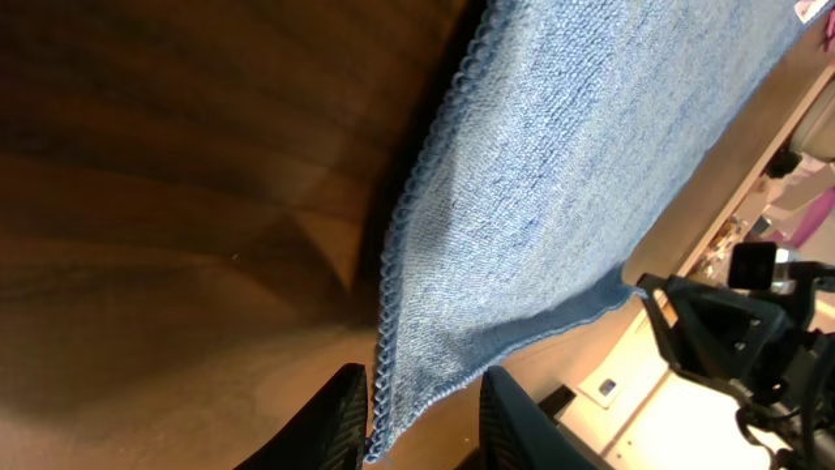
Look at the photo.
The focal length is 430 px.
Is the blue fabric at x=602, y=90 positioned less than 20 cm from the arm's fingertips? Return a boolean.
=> True
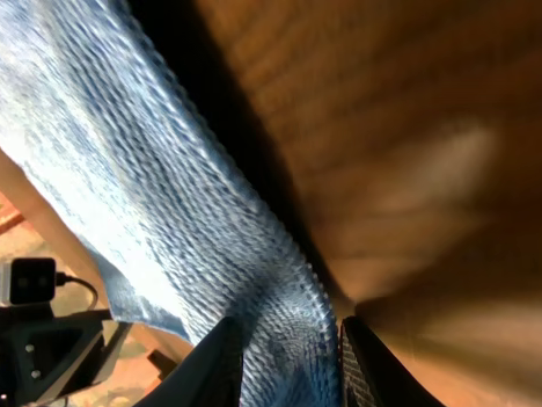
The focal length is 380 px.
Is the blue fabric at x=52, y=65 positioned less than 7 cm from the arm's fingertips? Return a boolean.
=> False
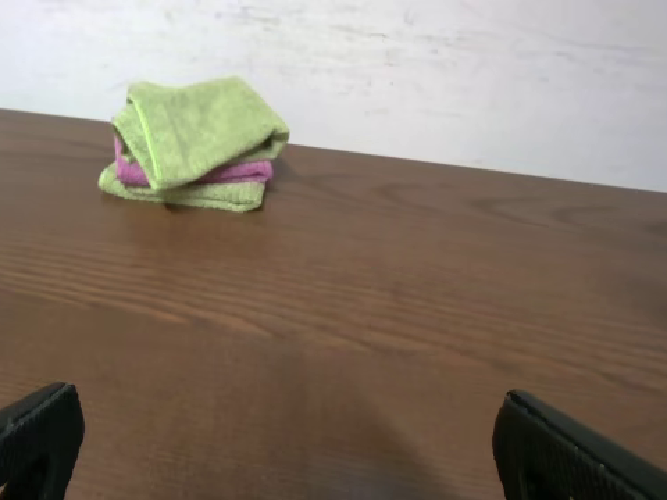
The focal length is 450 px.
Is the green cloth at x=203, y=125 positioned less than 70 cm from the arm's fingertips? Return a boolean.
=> True
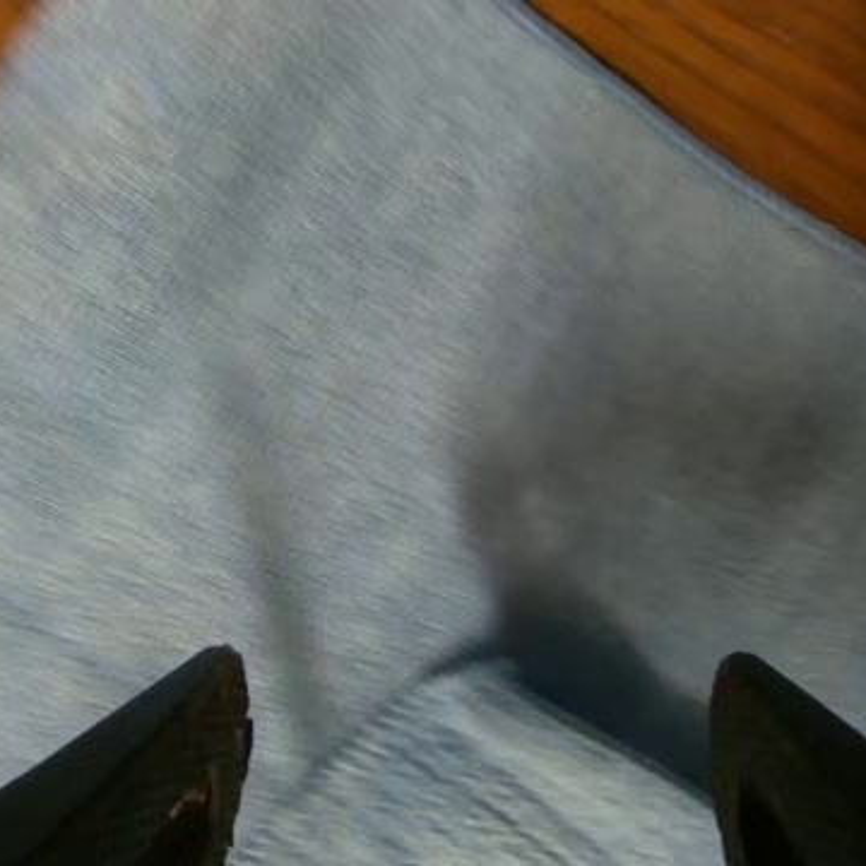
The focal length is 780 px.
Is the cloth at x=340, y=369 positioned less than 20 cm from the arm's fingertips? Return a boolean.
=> True
